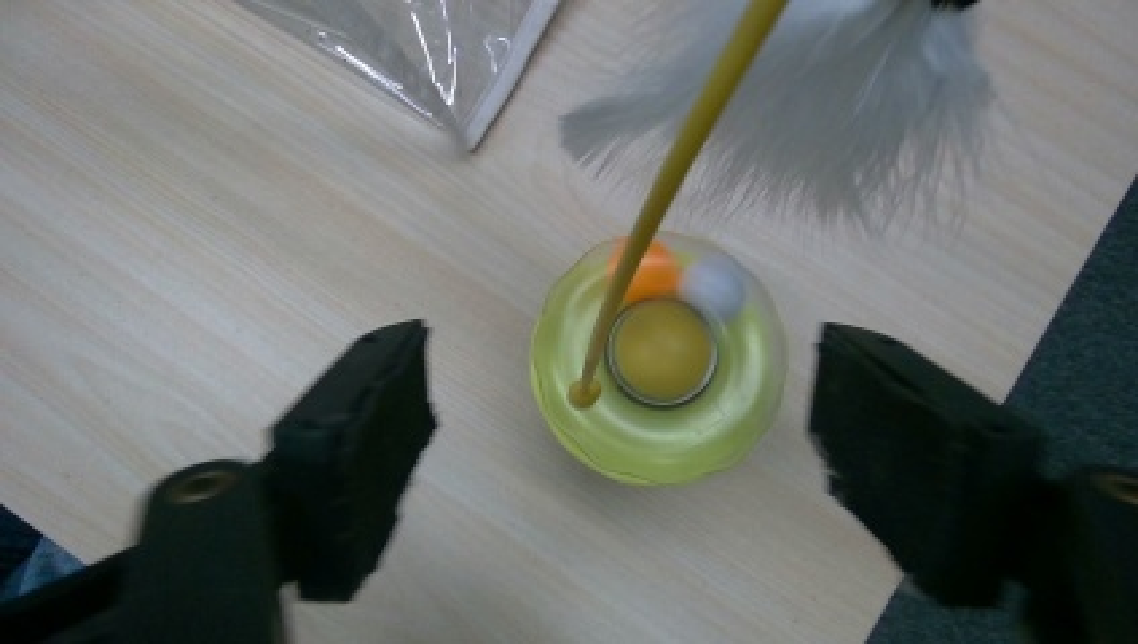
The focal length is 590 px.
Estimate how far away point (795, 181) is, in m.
0.257
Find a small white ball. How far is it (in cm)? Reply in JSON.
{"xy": [712, 283], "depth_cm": 19.2}
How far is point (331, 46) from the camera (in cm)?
26.3
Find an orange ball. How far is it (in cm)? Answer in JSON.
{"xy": [658, 272], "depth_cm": 19.3}
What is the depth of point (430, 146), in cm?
25.8
